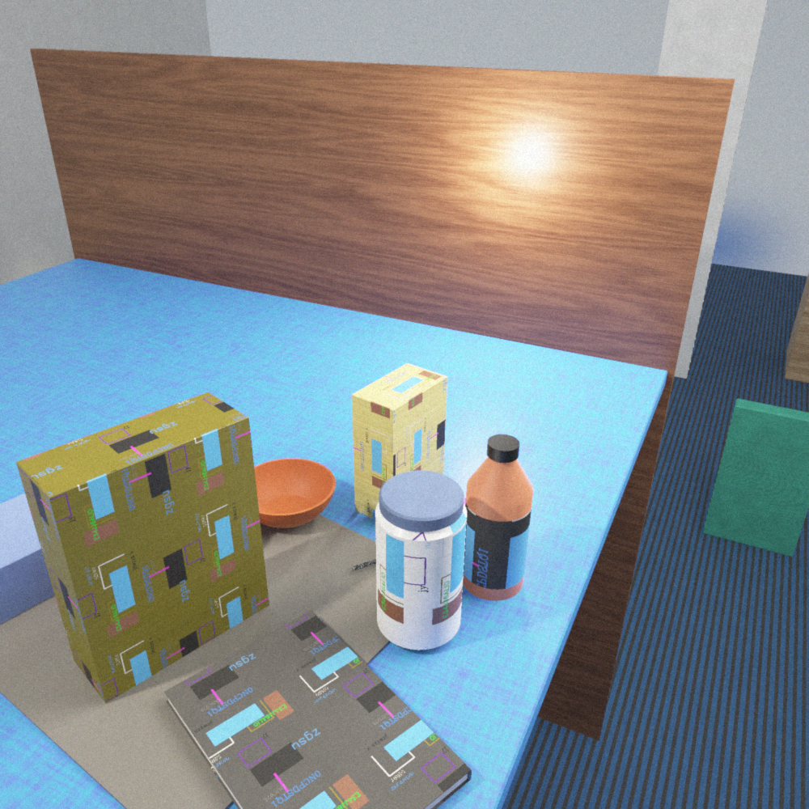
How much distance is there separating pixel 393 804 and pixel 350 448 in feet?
1.68

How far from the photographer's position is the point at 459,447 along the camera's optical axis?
0.99m

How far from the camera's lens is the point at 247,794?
53.6cm

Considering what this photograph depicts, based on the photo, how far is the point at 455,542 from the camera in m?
0.62

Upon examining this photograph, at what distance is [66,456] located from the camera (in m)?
0.56

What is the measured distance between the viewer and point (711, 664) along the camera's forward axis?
71.67 inches

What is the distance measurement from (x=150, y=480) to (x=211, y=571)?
0.400 ft

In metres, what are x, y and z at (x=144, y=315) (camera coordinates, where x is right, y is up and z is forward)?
(-0.493, 0.170, 1.394)

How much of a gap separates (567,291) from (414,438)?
0.53 metres

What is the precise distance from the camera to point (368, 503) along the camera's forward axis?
2.758ft

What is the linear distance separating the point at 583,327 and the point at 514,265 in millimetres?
156

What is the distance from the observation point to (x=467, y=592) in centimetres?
74.3

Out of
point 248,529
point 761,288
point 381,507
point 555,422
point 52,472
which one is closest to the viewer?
point 52,472

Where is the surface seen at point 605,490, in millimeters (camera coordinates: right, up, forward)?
(247, -106, 901)

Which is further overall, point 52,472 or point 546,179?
point 546,179

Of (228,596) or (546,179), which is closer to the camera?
(228,596)

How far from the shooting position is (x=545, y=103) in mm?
1102
